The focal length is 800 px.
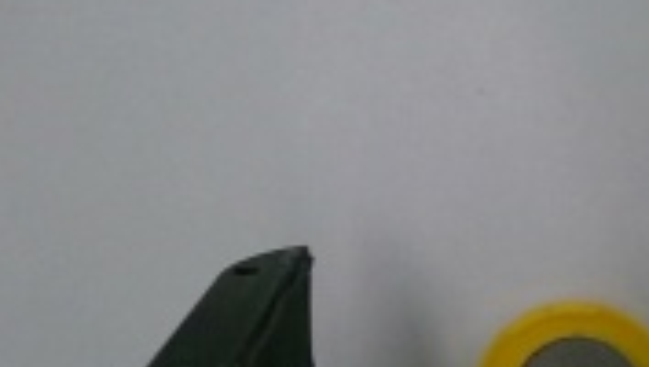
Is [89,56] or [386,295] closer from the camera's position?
[386,295]

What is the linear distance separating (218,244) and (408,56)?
0.149 feet

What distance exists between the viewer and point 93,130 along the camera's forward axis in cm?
14.6

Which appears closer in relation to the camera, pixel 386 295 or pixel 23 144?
pixel 386 295

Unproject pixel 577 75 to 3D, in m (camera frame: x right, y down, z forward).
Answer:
(0.043, -0.018, 0.132)

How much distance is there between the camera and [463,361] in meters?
0.116

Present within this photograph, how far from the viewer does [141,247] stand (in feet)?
0.444

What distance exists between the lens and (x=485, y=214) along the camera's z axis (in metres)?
0.125

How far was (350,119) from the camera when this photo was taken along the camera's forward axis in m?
0.137

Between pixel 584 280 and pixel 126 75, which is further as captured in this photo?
pixel 126 75

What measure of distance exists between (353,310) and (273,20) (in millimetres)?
56

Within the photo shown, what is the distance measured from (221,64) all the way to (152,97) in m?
0.013

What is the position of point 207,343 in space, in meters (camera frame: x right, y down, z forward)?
(-0.010, 0.014, 0.073)

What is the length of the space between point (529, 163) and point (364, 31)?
0.126ft

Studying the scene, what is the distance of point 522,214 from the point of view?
124mm

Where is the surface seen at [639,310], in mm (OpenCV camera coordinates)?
(47, 19, 114)

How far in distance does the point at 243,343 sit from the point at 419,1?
0.089 m

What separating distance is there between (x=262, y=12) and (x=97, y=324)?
61 millimetres

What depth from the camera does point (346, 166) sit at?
13.3 centimetres

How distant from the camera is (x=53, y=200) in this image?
142 millimetres

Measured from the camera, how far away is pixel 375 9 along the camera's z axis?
0.475 ft
